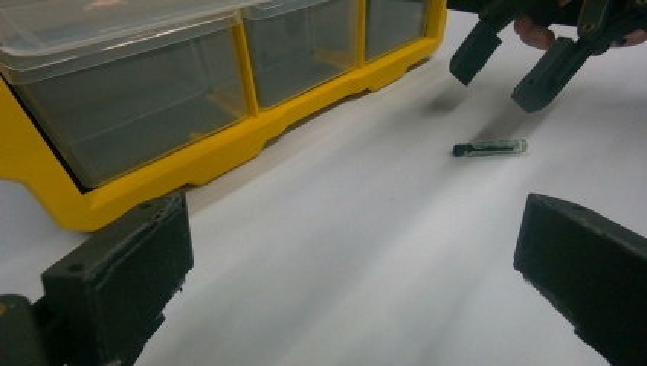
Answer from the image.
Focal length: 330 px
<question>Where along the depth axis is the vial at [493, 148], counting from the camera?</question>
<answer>It's about 24.1cm away.</answer>
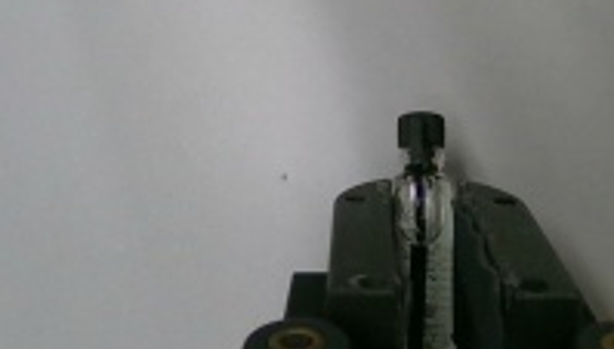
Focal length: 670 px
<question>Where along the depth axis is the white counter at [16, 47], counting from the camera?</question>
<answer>It's about 14.7cm away.</answer>
